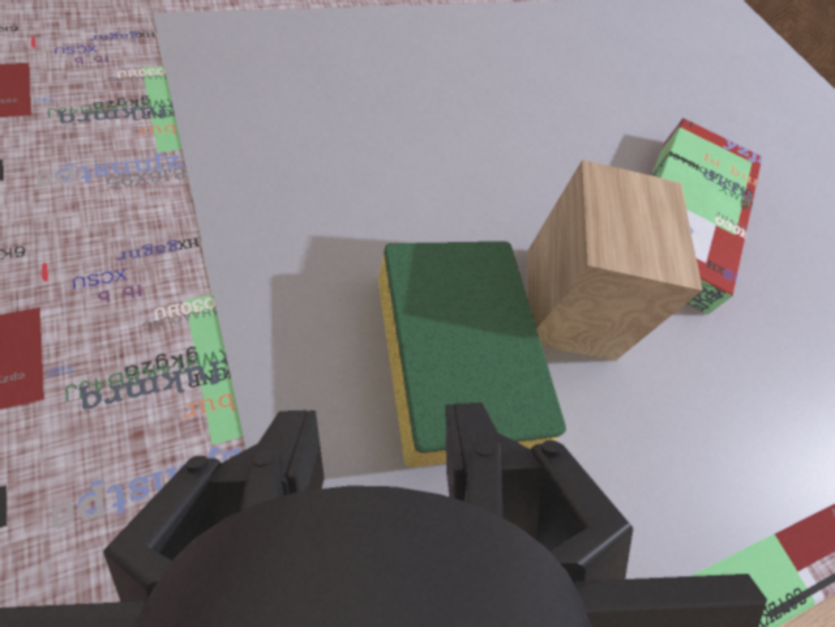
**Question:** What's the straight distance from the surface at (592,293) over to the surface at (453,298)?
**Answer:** Approximately 61 mm

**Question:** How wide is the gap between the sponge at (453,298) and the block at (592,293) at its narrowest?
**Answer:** Approximately 8 mm

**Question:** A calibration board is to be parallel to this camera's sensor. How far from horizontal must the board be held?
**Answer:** Approximately 32 deg

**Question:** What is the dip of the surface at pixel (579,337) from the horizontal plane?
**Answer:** Approximately 90 deg

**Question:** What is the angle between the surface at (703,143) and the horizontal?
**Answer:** Approximately 0 deg

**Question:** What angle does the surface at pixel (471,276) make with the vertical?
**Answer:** Approximately 90 deg

